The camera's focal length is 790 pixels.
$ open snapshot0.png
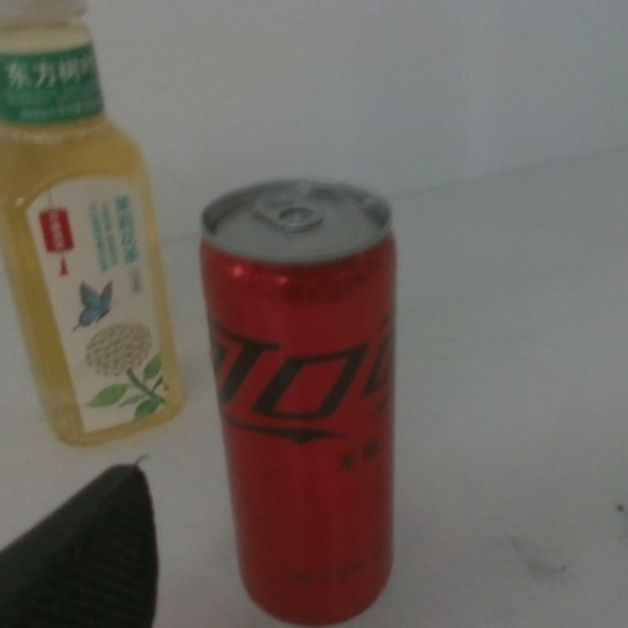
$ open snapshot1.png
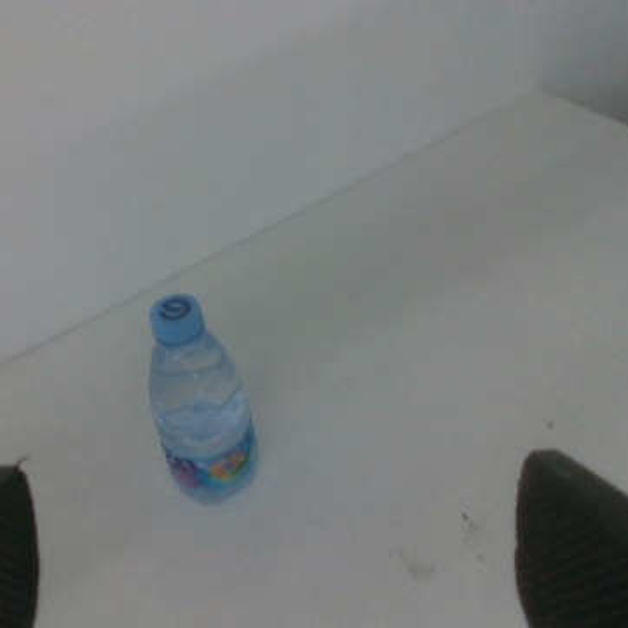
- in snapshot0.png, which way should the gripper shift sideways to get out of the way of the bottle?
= right
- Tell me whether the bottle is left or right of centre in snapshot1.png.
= left
